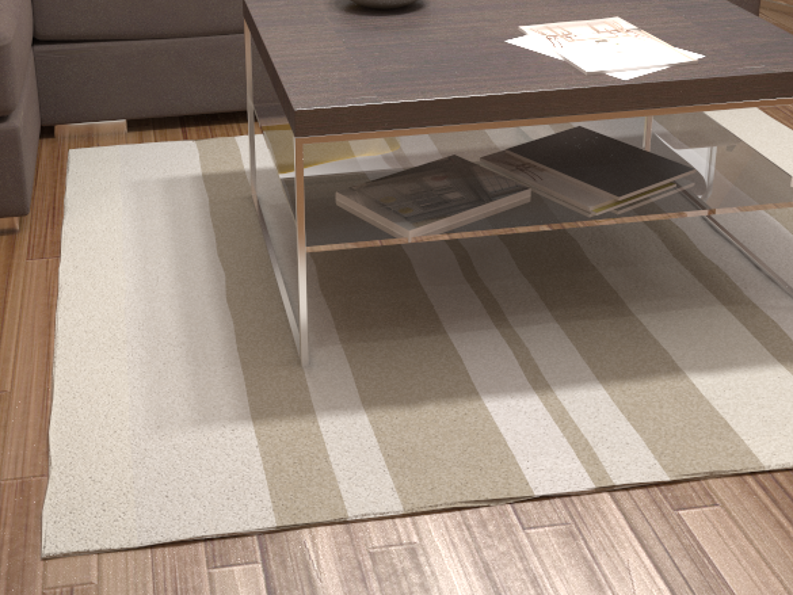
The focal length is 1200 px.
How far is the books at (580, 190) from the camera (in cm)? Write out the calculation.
Endpoints: (480, 157), (656, 191)
Real size ≈ 39.1 cm
Size in the image = √((656 − 480)² + (191 − 157)²) = 179 px
Distance = focal length × real size / size in the image = 1200 × 39.1 / 179 = 262.1 cm
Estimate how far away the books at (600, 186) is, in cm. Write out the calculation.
Endpoints: (481, 158), (691, 173)
Real size ≈ 45.8 cm
Size in the image = √((691 − 481)² + (173 − 158)²) = 211 px
Distance = focal length × real size / size in the image = 1200 × 45.8 / 211 = 260.5 cm
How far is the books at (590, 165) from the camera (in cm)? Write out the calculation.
Endpoints: (510, 149), (693, 171)
Real size ≈ 40.6 cm
Size in the image = √((693 − 510)² + (171 − 149)²) = 184 px
Distance = focal length × real size / size in the image = 1200 × 40.6 / 184 = 264.8 cm
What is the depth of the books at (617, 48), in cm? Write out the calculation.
Endpoints: (520, 26), (691, 61)
Real size ≈ 36.5 cm
Size in the image = √((691 − 520)² + (61 − 26)²) = 175 px
Distance = focal length × real size / size in the image = 1200 × 36.5 / 175 = 250.3 cm
